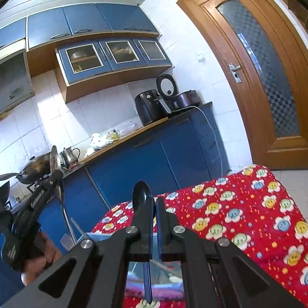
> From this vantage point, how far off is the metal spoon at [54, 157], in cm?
23 cm.
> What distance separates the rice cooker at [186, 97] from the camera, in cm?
124 cm.
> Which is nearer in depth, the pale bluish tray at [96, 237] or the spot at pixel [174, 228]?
The spot at pixel [174, 228].
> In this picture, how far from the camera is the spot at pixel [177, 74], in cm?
141 cm.
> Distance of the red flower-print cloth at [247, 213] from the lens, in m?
0.23 m.
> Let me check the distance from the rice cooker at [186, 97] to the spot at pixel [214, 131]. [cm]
42 cm.
